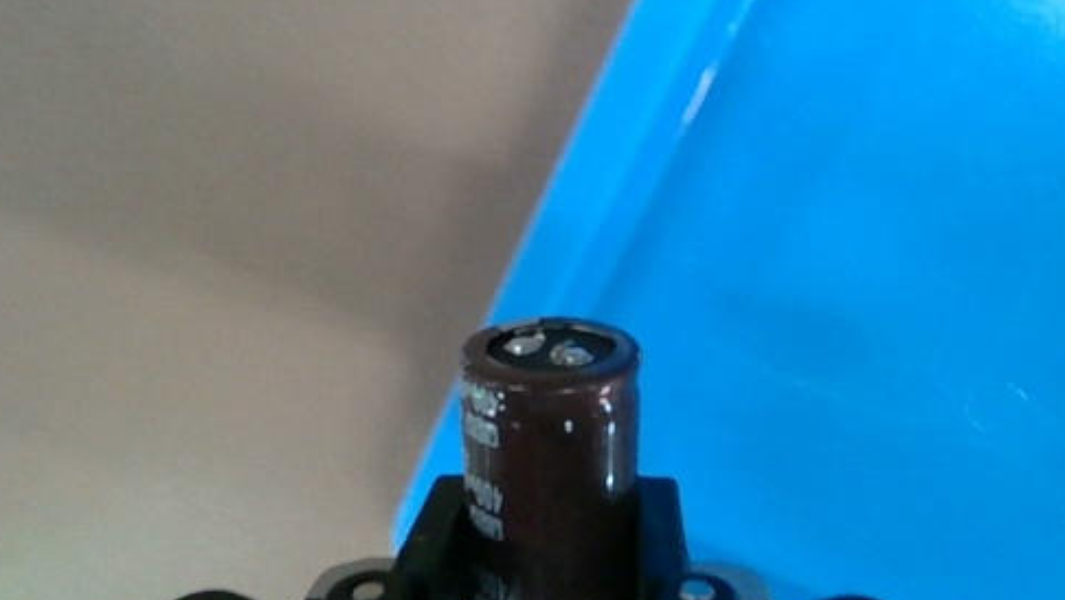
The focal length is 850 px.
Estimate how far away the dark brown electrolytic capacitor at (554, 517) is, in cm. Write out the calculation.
Physical size: about 2.9 cm
Edges: (466, 517), (637, 517)
Size in the image = 637 - 466 = 171 px
Depth = focal length * physical size / size in the image = 850 * 2.9 / 171 = 14.4 cm
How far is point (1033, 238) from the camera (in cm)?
21.3
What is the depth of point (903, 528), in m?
0.252
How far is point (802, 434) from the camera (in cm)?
24.3
